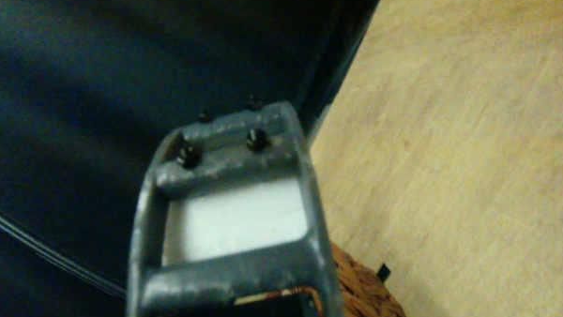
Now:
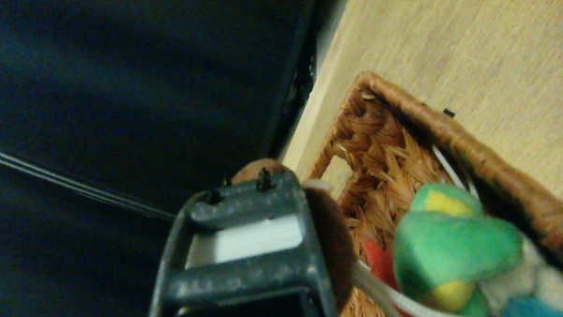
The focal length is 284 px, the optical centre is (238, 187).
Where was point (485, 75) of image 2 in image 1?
[414, 244]
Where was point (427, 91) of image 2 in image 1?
[369, 239]
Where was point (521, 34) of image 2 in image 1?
[440, 216]
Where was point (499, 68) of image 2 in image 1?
[424, 242]
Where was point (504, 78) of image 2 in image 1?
[428, 253]
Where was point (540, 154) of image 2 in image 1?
out of view
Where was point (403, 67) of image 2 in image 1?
[353, 209]
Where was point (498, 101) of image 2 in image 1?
[425, 274]
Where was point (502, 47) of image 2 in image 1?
[426, 222]
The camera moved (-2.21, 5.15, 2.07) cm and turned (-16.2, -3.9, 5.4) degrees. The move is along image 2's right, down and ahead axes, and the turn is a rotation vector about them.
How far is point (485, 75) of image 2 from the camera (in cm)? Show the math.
Same point in image 1: (414, 244)
Lens distortion: too large to triangulate
Depth by eye ≈ 20.4 cm
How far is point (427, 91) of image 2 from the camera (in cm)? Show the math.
Same point in image 1: (369, 239)
Lens distortion: too large to triangulate
Depth by eye ≈ 26.8 cm
